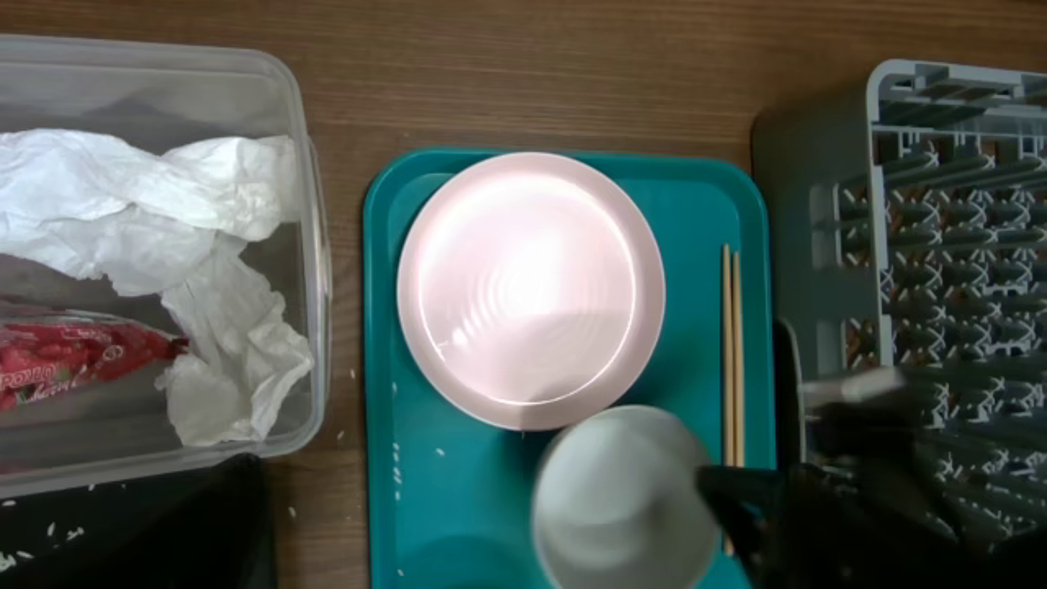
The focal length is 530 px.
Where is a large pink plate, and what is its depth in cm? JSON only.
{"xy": [532, 278], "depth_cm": 37.7}
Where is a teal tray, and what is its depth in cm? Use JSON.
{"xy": [449, 514], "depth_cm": 36.0}
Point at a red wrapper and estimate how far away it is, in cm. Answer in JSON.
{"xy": [67, 349], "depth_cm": 24.4}
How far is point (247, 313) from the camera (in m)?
0.277
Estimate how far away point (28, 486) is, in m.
0.229
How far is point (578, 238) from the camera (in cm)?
38.1
